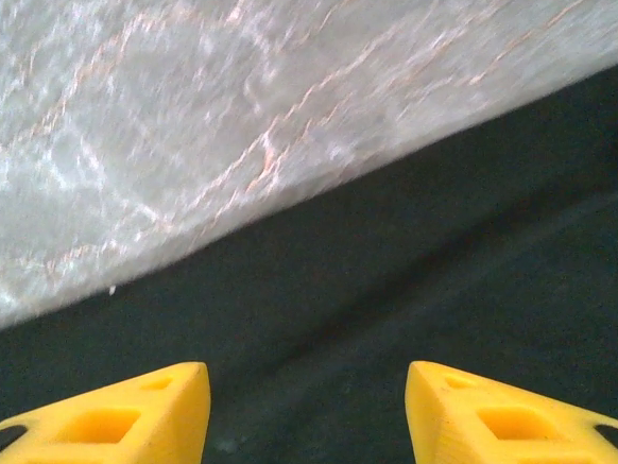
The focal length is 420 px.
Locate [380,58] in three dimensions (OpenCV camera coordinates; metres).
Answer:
(0.025, -0.060, 0.143)

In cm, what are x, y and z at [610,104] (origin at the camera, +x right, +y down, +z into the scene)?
(10.2, -4.3, 13.9)

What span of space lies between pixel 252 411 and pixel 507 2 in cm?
18.0

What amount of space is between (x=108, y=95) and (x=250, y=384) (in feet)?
0.415

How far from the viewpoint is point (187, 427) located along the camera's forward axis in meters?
0.078

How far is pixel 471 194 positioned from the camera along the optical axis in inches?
5.85

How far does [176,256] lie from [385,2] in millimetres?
120

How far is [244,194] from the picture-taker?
15.6 centimetres

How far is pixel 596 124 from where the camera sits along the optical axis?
14.0 cm

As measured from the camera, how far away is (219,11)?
14.4cm

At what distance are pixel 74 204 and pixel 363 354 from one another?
5.07 inches

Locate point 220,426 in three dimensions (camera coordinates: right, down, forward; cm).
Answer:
(-3.8, 8.2, 17.6)

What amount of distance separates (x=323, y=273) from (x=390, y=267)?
2.5 cm

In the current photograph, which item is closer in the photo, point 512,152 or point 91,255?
point 512,152

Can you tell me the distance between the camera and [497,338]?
158 mm

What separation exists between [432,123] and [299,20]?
0.059 metres

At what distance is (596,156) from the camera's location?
0.466 feet

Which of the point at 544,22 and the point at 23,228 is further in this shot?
the point at 23,228

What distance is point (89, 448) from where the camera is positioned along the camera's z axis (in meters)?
0.058

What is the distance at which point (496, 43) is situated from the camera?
0.138 metres

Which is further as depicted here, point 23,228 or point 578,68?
point 23,228
